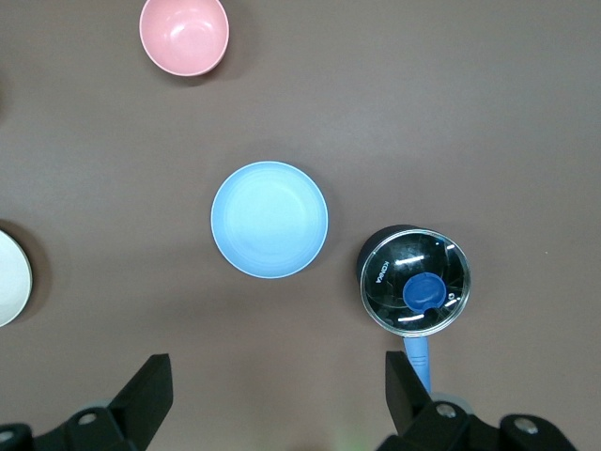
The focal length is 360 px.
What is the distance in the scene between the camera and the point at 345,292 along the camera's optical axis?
25.92 inches

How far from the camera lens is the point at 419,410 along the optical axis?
11.1cm

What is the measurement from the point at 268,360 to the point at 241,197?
0.307 m

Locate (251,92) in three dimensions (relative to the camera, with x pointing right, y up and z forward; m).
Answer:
(-0.087, 0.227, 0.612)

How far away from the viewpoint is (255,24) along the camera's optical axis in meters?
0.596

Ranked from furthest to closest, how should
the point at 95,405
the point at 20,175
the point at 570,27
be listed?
1. the point at 95,405
2. the point at 20,175
3. the point at 570,27

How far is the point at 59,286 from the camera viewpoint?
0.668 meters

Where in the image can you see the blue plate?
(270,219)

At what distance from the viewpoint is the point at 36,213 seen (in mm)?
650

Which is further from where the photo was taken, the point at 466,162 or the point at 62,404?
the point at 62,404

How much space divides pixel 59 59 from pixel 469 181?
2.396 feet

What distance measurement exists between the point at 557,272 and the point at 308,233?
0.450m

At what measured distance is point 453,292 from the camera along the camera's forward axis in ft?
1.858

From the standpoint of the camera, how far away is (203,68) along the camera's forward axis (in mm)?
594

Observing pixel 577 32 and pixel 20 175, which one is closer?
pixel 577 32

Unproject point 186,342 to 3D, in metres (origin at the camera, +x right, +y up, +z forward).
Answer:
(-0.218, -0.216, 0.679)

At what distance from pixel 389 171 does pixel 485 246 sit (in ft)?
0.714

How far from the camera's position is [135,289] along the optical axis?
0.666 m
